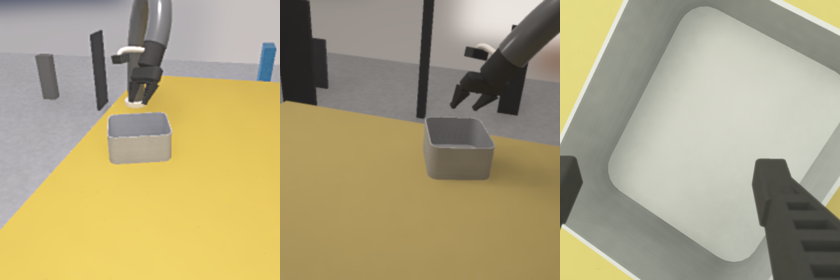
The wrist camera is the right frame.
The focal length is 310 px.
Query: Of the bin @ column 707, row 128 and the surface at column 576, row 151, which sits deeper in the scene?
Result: bin @ column 707, row 128
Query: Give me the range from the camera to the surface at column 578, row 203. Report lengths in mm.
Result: 225
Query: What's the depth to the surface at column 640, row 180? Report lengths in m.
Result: 0.272
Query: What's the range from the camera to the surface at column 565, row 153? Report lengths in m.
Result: 0.205
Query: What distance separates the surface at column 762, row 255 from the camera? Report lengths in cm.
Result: 22.0
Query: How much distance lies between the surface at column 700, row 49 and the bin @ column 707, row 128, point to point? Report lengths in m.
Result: 0.064
